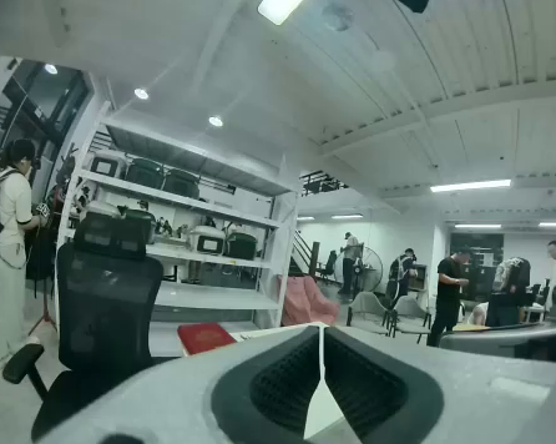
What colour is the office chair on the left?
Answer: Black
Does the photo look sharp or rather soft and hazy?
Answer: Rather soft and hazy
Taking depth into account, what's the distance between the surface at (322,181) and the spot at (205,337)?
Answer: My estimate is 6.06 metres.
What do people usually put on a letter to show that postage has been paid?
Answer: A stamp
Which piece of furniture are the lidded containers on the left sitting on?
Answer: A metal shelving rack
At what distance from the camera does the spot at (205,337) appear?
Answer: 0.64 metres or so.
